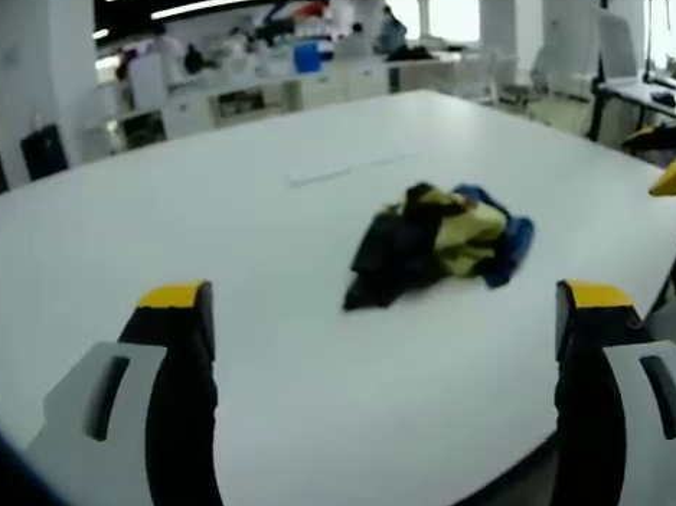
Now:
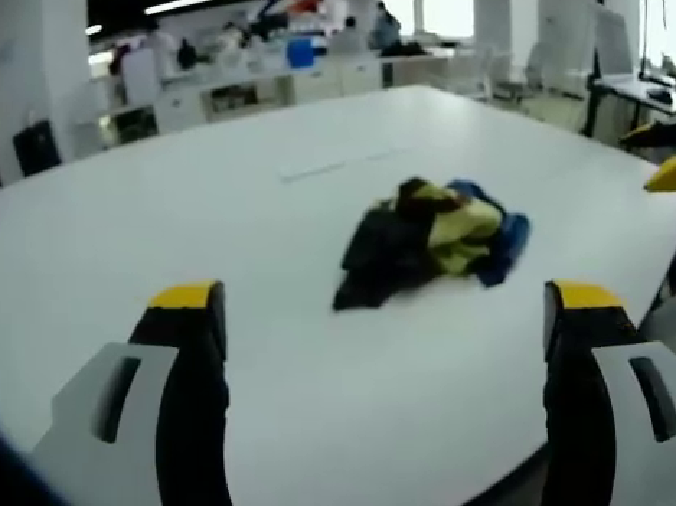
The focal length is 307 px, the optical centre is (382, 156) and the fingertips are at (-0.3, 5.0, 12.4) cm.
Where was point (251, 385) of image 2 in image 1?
[259, 383]
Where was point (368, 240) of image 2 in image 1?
[376, 243]
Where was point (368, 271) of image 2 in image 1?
[376, 273]
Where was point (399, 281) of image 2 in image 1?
[407, 283]
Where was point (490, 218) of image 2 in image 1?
[496, 222]
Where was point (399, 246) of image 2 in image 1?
[406, 249]
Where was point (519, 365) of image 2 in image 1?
[522, 365]
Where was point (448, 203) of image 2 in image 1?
[455, 208]
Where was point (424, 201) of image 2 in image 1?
[431, 205]
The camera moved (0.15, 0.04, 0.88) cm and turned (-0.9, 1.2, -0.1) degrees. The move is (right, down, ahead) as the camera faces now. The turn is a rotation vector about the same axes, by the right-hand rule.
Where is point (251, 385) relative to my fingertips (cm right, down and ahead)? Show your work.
Same point in image 1: (259, 383)
Lens distortion: too large to triangulate
Depth ≈ 19.8 cm
Right of the camera ≈ -11.7 cm
Down from the camera ≈ 20.5 cm
Offset = (right, down, depth) - fingertips = (-11.7, 20.5, 19.8) - (-0.3, 5.0, 12.4) = (-11.4, 15.5, 7.4) cm
Would the fingertips close on that exact spot? no
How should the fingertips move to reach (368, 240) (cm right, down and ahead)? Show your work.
Same point in image 1: (376, 243)
Lens distortion: small
Corrected for the turn = (376, 243) rotated by (0.9, -1.2, 0.1) degrees = (369, 238)
Disparity in y = 238 - 240 = -2 px, too small to triangulate
Depth ≈ 34.2 cm
Right of the camera ≈ -1.6 cm
Down from the camera ≈ 9.6 cm
Offset = (right, down, depth) - fingertips = (-1.6, 9.6, 34.2) - (-0.3, 5.0, 12.4) = (-1.3, 4.6, 21.8) cm
Would the fingertips close on that exact spot? no
